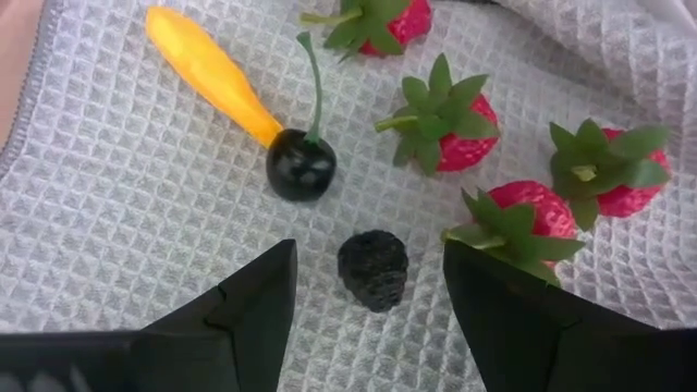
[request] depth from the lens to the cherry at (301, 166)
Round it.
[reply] 12 centimeters
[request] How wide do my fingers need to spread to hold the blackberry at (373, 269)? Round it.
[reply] 2 centimeters
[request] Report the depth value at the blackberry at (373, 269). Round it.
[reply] 11 centimeters
